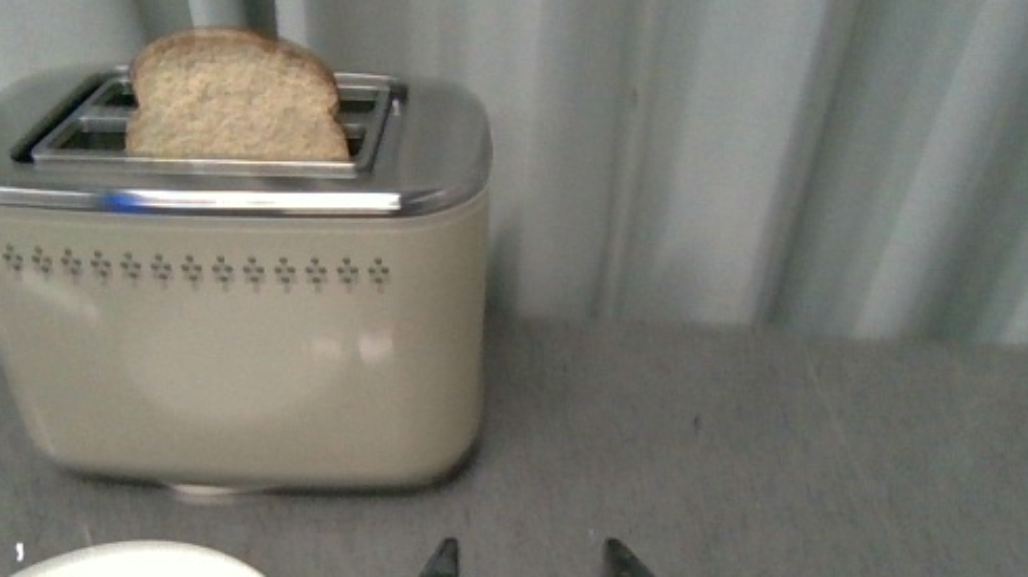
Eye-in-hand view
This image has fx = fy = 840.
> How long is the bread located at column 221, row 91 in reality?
0.090 m.
